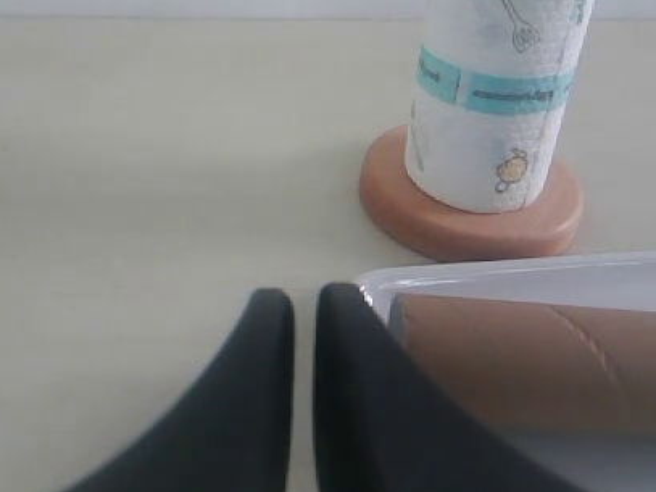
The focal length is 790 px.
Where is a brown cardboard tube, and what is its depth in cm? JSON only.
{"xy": [527, 365], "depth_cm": 30.5}
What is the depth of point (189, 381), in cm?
35.1
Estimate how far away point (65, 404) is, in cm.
33.7
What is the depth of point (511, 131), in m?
0.400
